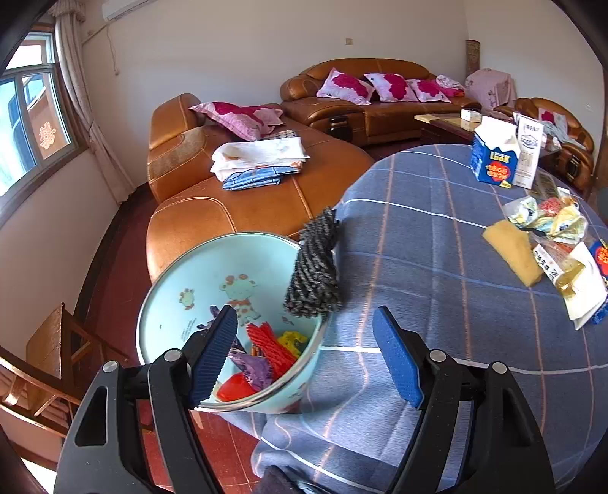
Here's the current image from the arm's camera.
Give a pixel on a dark grey knitted cloth, and its distance along the optical axis in millimetres. (Use 'NOT_FOUND' if it's out of view.) (315,266), 192 mm
Can you tell how far the spot at pixel (218,75) is from the camera? Tell me briefly. The spot at pixel (218,75) sits about 1782 mm away.
how far apart the spot at pixel (205,292) and the spot at pixel (412,199)
Tell me briefly. Roughly 321 mm in a straight line.
Find the light blue basin. Give the pixel, then the depth in millimetres. (Use 'NOT_FOUND' if it's out of view.) (182,289), 295 mm
Give a pixel on an orange leather sofa, and its distance along the optical axis in millimetres. (Use 'NOT_FOUND' if it's out of view.) (266,201), 797 mm
The spot at pixel (402,79) is how far from the blue plaid cloth seen at (437,266)? Tell me briefly. (Use 'NOT_FOUND' if it's out of view.) They're about 2685 mm apart.
